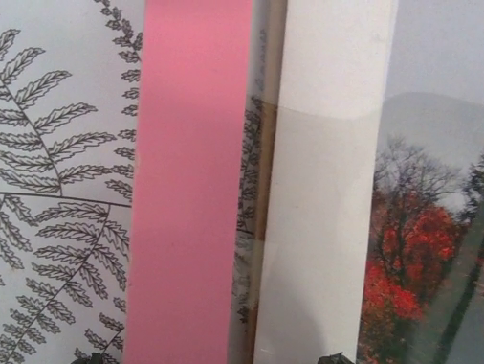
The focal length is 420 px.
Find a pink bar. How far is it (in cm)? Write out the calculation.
Pixel: (198, 29)
Opposite edges: (132, 226), (233, 233)
Size in the image = sqrt((233 - 132)^2 + (233 - 226)^2) = 101 px
Physical size: about 2.0 cm
Distance = focal length * physical size / size in the image = 420 * 2.0 / 101 = 8.3 cm
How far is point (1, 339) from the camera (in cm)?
9.7
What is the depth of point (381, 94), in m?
0.104
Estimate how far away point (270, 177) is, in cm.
10.2
